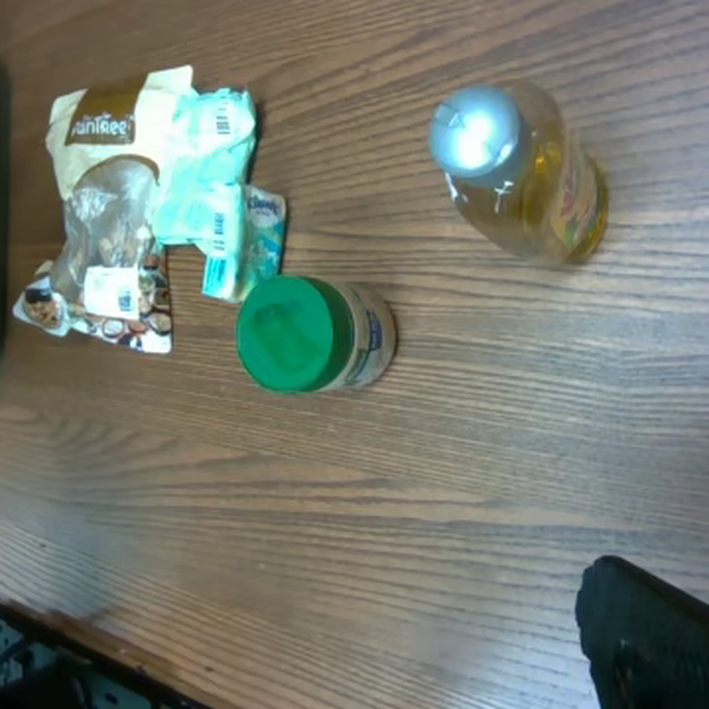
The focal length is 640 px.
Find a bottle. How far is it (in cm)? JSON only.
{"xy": [524, 178], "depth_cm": 23.1}
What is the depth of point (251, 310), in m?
0.37
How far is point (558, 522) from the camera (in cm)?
35.0
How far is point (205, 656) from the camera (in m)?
0.49
